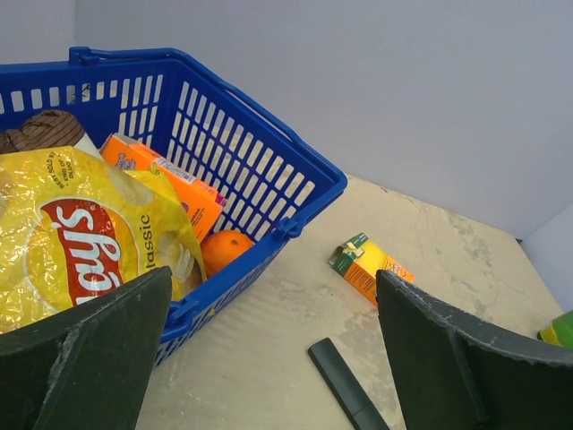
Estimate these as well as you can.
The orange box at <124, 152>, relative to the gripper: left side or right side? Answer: left
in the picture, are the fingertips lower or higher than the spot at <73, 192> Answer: lower
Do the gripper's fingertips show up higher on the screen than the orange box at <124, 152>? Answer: no
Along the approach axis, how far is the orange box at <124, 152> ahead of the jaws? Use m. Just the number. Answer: 0.241
